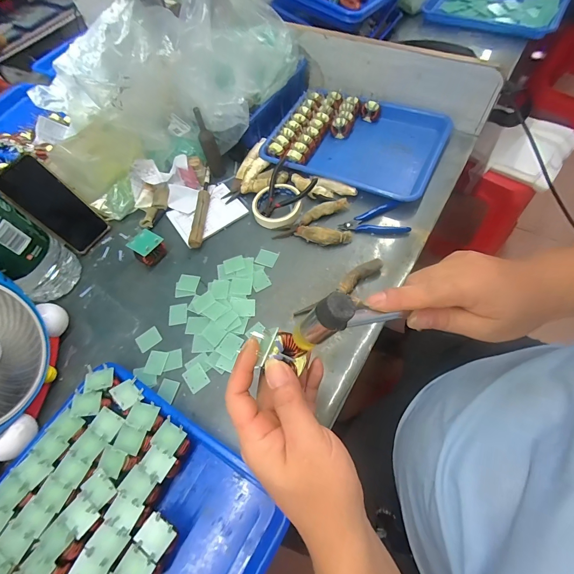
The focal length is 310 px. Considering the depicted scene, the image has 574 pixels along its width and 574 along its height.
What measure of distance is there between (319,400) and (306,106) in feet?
1.986

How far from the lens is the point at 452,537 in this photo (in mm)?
266

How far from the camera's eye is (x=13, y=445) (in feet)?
1.305

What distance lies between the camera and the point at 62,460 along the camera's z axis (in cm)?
37.7

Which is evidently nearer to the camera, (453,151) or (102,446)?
(102,446)

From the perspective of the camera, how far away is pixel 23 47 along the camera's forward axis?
183.4 centimetres

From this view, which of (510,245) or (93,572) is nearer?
(93,572)

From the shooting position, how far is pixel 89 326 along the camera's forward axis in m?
0.519

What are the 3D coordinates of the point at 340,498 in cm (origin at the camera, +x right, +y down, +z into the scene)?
(3.6, 14.3, 20.9)

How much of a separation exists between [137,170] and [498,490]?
689 mm

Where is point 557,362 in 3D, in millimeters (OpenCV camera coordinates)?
(263, 73, 301)

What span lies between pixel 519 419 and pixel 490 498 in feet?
0.251

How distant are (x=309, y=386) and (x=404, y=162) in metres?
0.514

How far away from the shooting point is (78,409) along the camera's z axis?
402 mm

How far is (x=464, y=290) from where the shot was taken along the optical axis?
0.242 metres

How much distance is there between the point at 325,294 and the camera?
500mm

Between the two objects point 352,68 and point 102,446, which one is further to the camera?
point 352,68

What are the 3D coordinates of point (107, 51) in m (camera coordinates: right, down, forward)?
(-0.345, -0.451, 0.594)

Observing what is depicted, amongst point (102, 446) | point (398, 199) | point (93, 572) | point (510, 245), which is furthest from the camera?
point (510, 245)

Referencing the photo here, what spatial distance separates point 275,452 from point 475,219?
4.186ft

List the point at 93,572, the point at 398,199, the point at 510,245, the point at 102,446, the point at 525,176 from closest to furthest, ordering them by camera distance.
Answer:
the point at 93,572 → the point at 102,446 → the point at 398,199 → the point at 525,176 → the point at 510,245

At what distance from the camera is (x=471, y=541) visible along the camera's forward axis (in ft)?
0.816

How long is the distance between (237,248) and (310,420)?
0.384 metres
